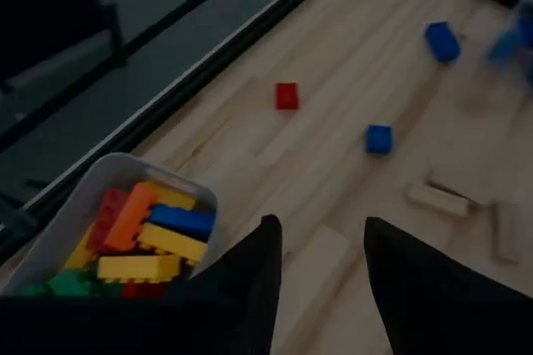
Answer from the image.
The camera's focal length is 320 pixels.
Seen from the camera, is the motion right or left when the hand shifts sideways from where the blue brick at (188, 222) is to where the small tan wooden block at (452, 205) is? Right
If something were placed exactly halfway between the small tan wooden block at (452, 205) and the blue brick at (188, 222), would it appear to the left of the small tan wooden block at (452, 205)? Yes
